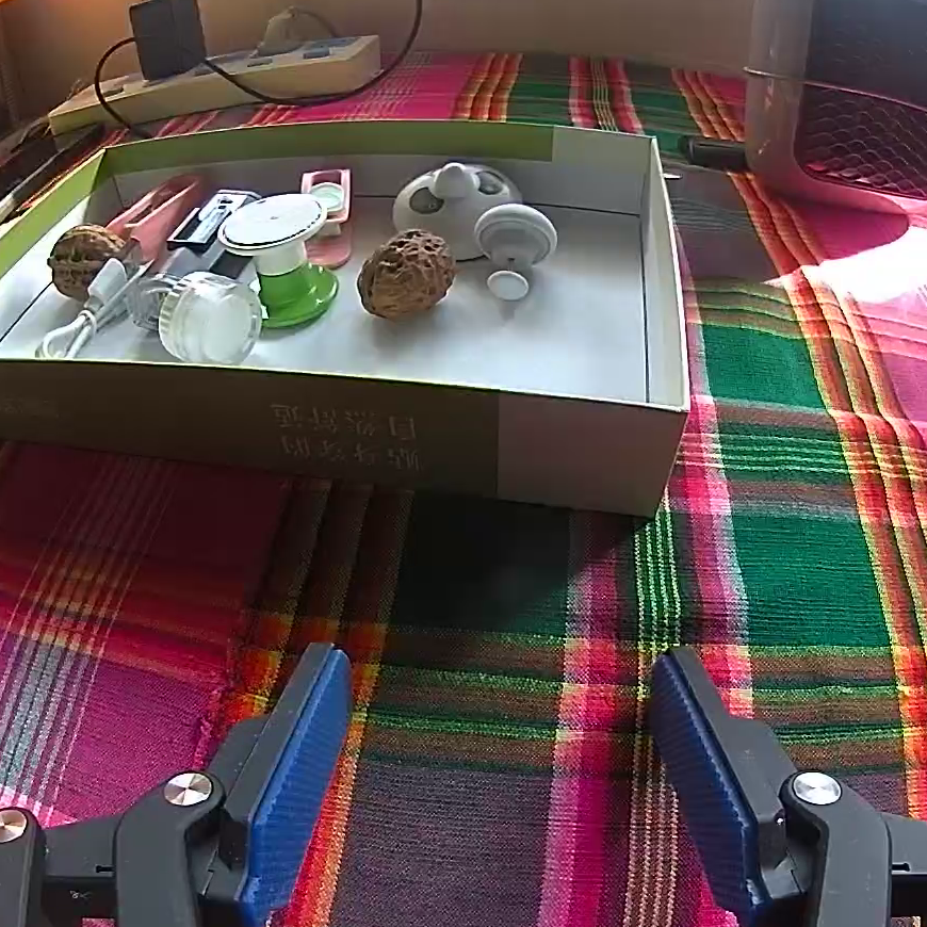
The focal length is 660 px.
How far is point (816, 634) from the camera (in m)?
0.130
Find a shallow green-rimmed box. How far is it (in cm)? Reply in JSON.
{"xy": [526, 366], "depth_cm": 18.1}
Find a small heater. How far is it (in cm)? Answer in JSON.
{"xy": [863, 44], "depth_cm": 19.4}
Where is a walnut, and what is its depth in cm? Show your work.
Pixel: (407, 274)
Edge pixels: (364, 307), (446, 247)
Size in the image = sqrt((446 - 364)**2 + (307 - 247)**2) = 102 px
True size ~ 2.9 cm
Depth = focal length * true size / size in the image = 660 * 2.9 / 102 = 18.8 cm
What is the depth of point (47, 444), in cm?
16.3
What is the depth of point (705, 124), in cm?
33.3
